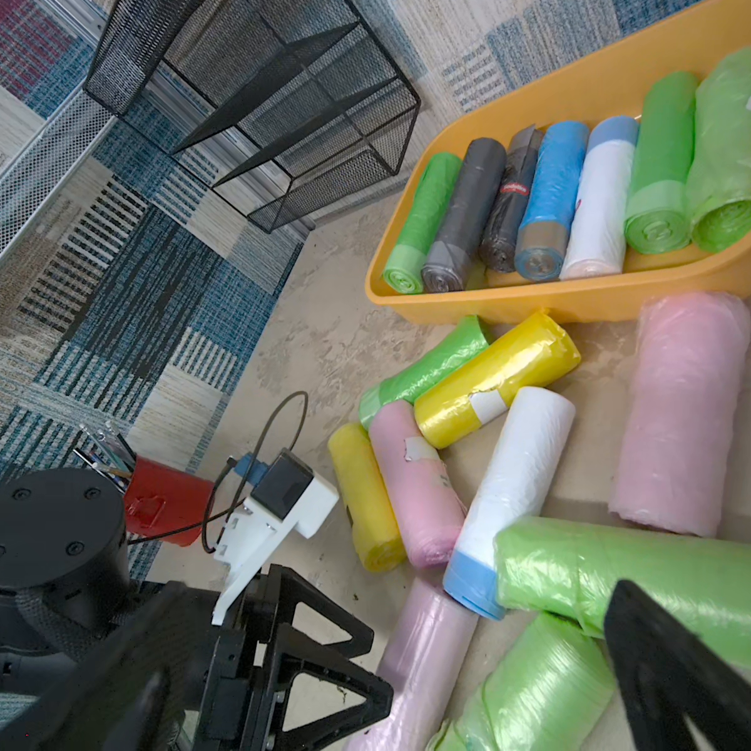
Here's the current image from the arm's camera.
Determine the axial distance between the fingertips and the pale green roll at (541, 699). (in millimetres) 62 mm
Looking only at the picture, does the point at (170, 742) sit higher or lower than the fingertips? Lower
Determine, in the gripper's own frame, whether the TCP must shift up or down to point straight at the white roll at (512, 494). Down
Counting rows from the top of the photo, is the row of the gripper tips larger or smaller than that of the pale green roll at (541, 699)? Smaller
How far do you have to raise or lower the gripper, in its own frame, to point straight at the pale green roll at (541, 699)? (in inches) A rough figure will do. 6 in down
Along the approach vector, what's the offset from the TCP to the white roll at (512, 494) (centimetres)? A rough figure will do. 16 cm
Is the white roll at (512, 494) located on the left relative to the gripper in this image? No
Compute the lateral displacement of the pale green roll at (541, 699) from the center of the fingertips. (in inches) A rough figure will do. 3 in to the right
